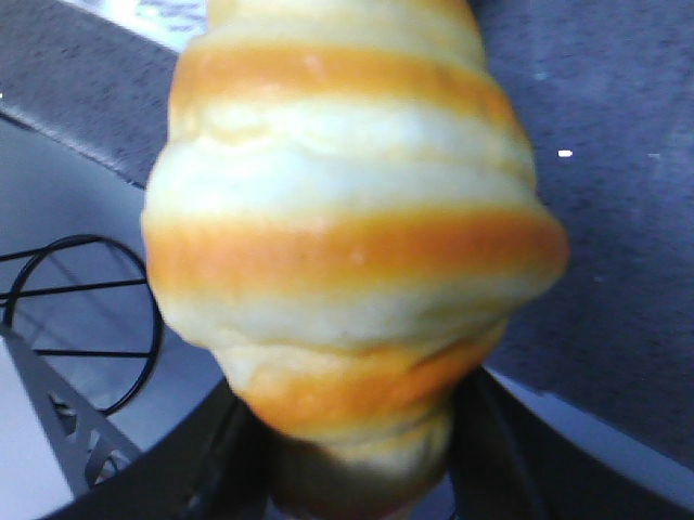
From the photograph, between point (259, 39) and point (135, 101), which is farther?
point (135, 101)

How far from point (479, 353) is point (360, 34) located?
5.2 centimetres

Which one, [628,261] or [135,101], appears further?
[135,101]

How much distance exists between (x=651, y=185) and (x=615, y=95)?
4.6 cm

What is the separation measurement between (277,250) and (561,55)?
24.8 centimetres

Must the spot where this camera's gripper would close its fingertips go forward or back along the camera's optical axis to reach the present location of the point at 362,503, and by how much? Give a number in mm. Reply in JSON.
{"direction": "back", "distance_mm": 35}

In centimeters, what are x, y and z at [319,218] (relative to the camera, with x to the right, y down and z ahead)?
(-0.3, -0.4, 6.7)

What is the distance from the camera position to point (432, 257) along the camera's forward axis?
0.069 metres

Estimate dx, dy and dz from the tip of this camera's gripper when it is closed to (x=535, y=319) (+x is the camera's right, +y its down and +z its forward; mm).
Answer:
(87, 2, 134)

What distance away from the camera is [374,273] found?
0.220 feet

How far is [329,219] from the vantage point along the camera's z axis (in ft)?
0.220

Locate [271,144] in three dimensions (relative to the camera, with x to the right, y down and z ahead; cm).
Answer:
(-1.0, -1.4, 7.1)

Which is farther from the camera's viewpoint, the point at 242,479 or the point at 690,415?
the point at 690,415

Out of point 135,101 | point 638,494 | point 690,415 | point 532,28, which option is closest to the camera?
point 638,494

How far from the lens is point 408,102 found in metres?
0.073

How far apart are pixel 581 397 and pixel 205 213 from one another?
0.729 feet

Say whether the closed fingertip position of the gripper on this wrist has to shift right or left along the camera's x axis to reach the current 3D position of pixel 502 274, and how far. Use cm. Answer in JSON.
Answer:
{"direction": "right", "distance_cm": 2.0}

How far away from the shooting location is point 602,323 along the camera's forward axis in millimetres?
242

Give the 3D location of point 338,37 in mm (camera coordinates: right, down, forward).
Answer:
(-1, -29, 75)

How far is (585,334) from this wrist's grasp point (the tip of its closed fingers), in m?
0.166

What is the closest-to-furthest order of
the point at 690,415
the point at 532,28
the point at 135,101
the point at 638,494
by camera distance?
the point at 638,494
the point at 690,415
the point at 532,28
the point at 135,101

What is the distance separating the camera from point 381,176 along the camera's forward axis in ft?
0.230

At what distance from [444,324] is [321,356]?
0.058 ft

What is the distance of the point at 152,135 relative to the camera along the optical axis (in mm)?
327

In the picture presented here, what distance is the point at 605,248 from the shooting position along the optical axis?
0.246m

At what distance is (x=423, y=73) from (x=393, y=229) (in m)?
0.024

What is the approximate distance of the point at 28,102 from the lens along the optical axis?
1.174 feet
